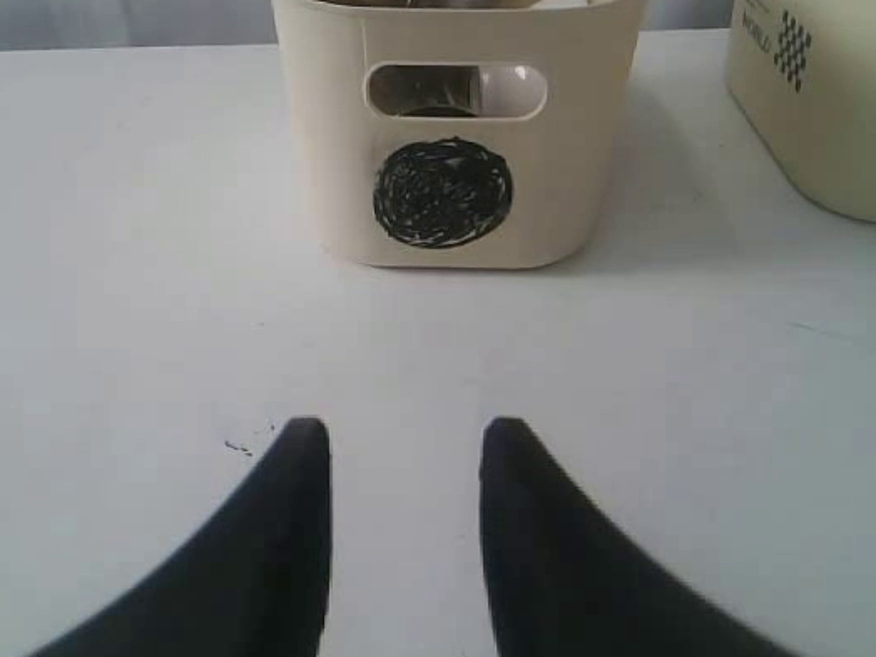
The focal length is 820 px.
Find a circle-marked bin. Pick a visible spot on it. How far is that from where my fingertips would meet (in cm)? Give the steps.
Where the fingertips would meet: pixel (406, 476), depth ≈ 12.0 cm
Circle-marked bin: pixel (495, 193), depth ≈ 37.9 cm
Forward = object depth - fingertip depth = 37.9 - 12.0 = 25.9 cm
Right of the fingertips ≈ 4.5 cm
Down from the fingertips ≈ -6.1 cm
Straight-line distance = √(forward² + right² + down²) = √(25.9² + 4.5² + (-6.1)²) = 27.0 cm
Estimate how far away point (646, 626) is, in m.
0.068
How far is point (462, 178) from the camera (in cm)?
37.3
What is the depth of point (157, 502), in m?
0.308
